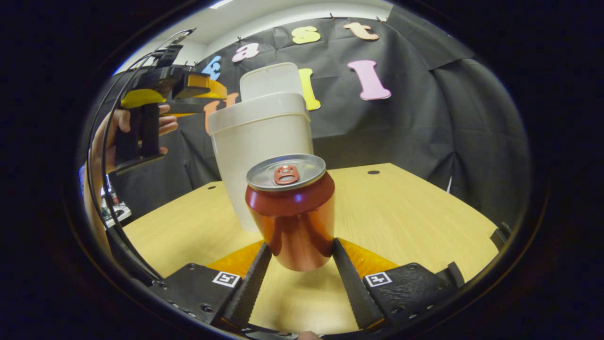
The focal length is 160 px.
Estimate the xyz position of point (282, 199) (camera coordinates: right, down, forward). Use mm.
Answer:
(-12, 15, 80)

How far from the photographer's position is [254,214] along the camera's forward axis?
0.089m

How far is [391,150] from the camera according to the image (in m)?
0.654

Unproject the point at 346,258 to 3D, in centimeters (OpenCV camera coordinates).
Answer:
(3.2, 7.2, 9.6)

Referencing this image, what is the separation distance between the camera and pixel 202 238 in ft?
0.908

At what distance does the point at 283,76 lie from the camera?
0.350m

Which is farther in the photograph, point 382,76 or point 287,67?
point 382,76

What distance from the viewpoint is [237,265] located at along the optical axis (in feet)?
0.273

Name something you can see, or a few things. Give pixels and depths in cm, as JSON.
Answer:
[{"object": "worktop", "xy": [406, 212], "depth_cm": 26.6}, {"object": "red pop can", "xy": [291, 212], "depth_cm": 7.9}]

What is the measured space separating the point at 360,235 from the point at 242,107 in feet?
1.084

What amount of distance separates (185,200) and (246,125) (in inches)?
25.76

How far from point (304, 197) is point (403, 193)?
0.394 m

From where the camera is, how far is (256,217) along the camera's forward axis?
0.091 metres

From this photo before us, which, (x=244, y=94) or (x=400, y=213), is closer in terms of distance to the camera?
(x=400, y=213)

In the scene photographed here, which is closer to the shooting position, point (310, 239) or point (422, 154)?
point (310, 239)

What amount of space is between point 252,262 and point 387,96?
82.4cm

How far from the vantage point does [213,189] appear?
734 millimetres

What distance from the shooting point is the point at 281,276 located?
0.571 feet
